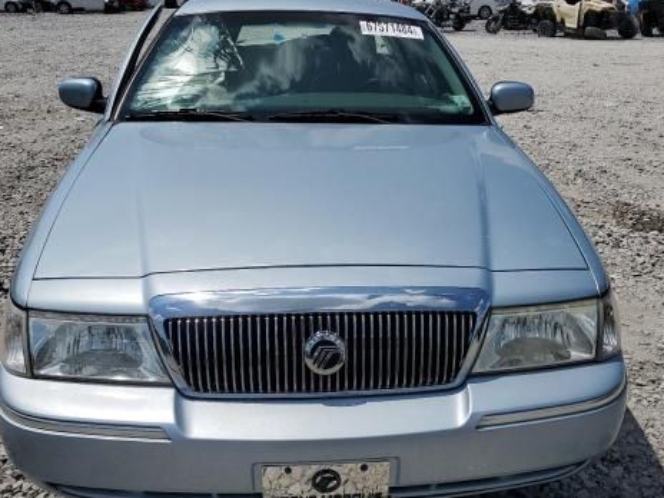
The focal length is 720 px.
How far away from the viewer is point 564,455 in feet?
6.26

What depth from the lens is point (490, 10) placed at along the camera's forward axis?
3307 cm

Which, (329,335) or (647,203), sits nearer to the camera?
(329,335)

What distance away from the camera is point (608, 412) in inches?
76.2

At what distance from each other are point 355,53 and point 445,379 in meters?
1.94

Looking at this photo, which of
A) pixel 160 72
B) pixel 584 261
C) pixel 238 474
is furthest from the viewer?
pixel 160 72

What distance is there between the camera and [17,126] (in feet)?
25.8

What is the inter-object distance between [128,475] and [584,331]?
127 centimetres

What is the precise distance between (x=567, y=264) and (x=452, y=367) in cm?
47

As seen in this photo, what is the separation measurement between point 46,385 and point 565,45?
66.8 ft

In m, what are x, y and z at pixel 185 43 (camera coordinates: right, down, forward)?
(-0.69, -0.96, 3.38)

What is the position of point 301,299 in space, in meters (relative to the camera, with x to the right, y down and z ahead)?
(-0.08, 0.13, 1.79)

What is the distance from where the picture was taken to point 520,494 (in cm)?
240

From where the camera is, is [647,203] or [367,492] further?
[647,203]

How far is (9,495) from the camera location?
7.77ft

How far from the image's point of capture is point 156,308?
1807 mm

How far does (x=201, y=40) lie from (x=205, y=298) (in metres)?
1.95

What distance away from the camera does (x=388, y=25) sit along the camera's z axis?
354 cm

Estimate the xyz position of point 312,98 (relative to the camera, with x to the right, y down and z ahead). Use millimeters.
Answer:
(-83, -648, 3094)

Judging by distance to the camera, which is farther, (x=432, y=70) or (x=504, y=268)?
(x=432, y=70)

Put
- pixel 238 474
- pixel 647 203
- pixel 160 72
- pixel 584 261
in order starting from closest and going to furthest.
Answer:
pixel 238 474 < pixel 584 261 < pixel 160 72 < pixel 647 203

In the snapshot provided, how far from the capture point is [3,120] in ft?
26.7

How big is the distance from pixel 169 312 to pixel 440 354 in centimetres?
70
